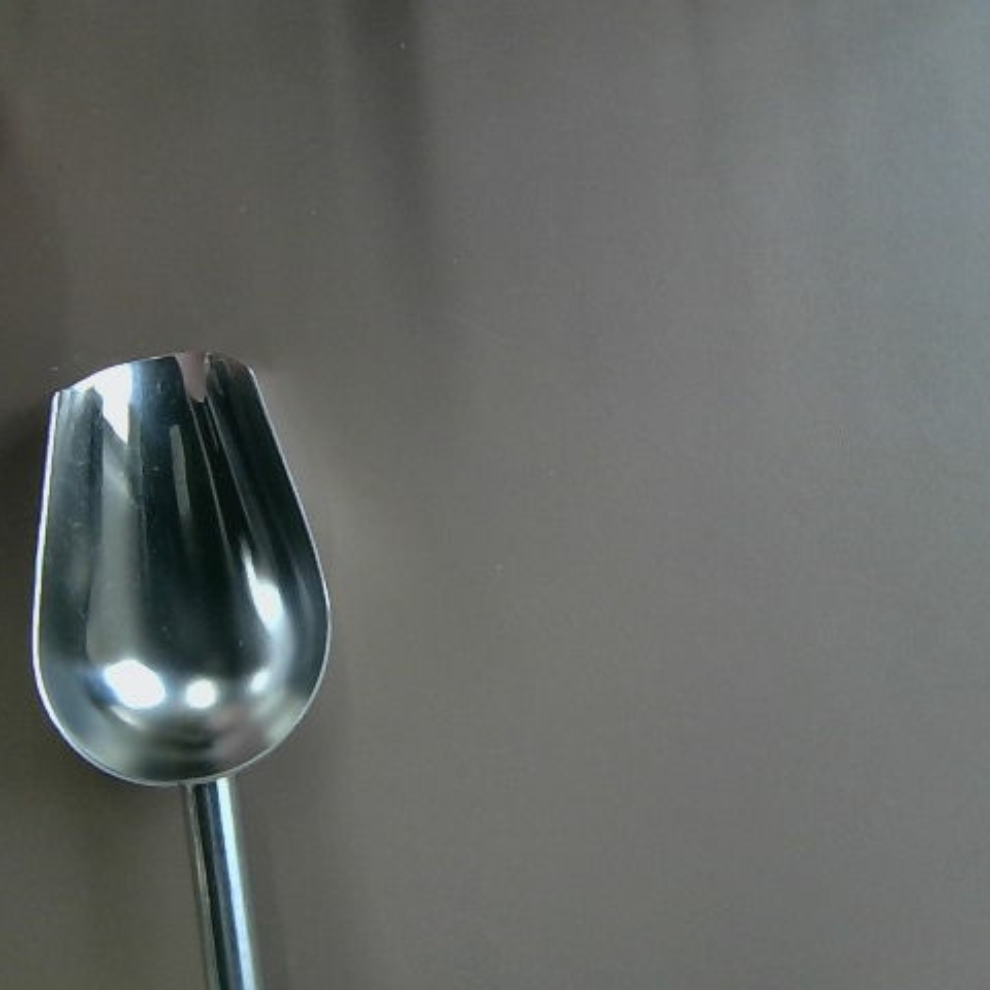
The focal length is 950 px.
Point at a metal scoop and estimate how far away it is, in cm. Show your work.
Position in the image: (180, 613)
Endpoints: (34, 658), (320, 679)
Apparent size = √((320 - 34)² + (679 - 658)²) = 287 px
Physical size ≈ 9.3 cm
Depth = focal length · physical size / apparent size = 950 · 9.3 / 287 = 30.8 cm
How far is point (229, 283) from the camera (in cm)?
34.6
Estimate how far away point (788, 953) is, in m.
0.359
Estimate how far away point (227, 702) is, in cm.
32.0
